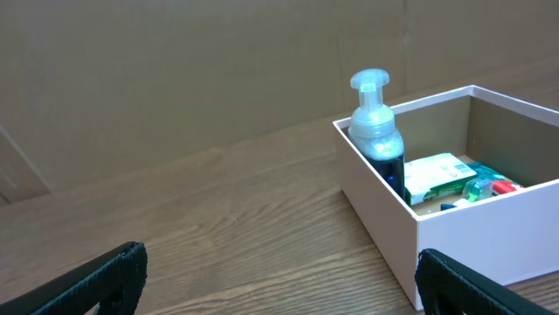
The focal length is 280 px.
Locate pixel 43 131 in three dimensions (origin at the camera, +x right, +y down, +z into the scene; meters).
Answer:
(-0.450, -0.051, 0.531)

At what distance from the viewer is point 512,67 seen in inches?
24.95

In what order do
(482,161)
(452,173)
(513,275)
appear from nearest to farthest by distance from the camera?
(513,275)
(452,173)
(482,161)

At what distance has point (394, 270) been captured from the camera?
0.860 feet

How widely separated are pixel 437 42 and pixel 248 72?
400mm

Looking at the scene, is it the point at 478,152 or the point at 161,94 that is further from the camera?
the point at 161,94

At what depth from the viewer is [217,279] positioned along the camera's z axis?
0.309 meters

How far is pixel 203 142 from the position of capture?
600mm

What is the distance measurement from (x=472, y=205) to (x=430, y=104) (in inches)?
7.80

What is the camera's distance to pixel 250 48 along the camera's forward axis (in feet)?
1.738

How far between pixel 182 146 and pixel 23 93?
0.280m

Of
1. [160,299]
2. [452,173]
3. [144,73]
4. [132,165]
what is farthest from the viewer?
[132,165]

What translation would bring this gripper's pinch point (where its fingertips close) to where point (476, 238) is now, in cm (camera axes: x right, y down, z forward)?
(14.1, 2.3, 10.6)

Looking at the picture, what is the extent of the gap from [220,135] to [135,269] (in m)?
0.524

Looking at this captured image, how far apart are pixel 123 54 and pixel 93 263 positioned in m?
0.521

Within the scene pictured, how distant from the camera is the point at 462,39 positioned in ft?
1.959

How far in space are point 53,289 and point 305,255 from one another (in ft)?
0.893

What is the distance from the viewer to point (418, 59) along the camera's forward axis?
0.601 meters

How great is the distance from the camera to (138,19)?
0.473 metres

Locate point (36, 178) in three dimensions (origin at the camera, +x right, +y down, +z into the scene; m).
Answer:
(-0.500, 0.042, 0.573)

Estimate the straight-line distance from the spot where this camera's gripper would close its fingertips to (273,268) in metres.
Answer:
0.226

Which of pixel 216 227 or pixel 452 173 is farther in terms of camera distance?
pixel 216 227

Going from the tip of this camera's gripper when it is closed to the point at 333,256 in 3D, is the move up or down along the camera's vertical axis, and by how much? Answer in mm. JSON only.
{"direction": "down", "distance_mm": 70}

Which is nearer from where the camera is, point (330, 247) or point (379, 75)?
point (379, 75)

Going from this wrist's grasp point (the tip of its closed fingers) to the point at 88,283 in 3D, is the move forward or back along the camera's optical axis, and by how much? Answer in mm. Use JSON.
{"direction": "back", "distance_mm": 27}

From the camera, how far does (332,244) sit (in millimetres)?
316

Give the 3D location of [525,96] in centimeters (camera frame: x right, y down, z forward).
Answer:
(44.1, -11.1, 50.6)
